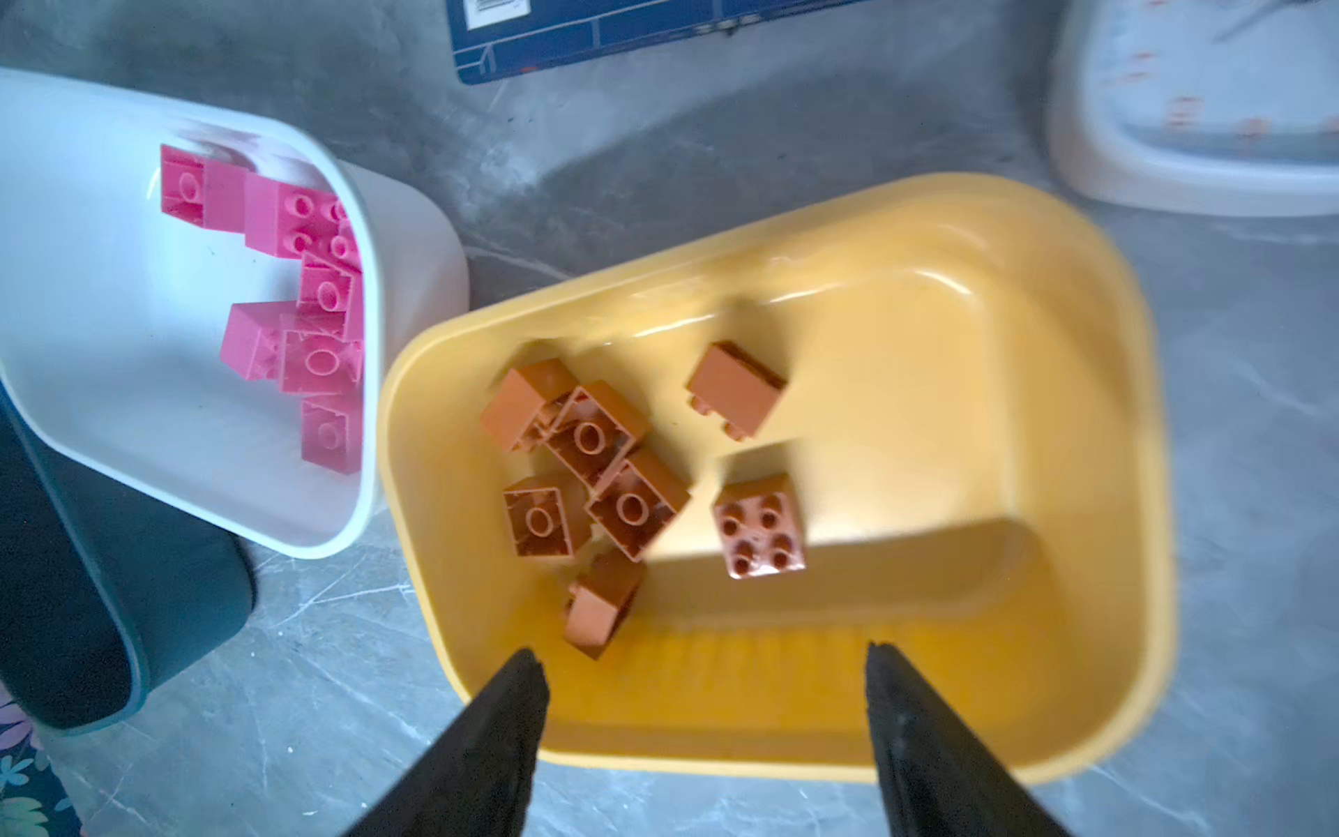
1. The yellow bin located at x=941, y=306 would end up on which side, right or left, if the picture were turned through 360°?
Right
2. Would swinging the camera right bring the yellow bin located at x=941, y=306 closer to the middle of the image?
Yes
